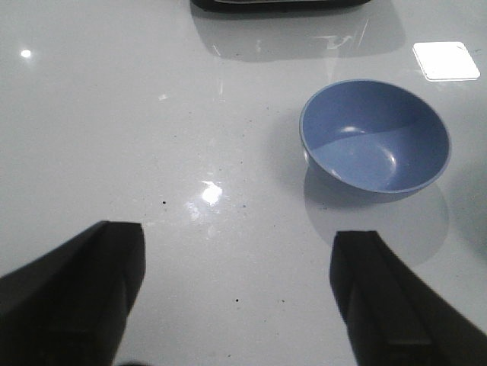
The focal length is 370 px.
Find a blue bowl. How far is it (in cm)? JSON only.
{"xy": [373, 137], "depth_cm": 40.0}
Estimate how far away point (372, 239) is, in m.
0.106
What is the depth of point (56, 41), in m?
0.500
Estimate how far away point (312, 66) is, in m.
0.471
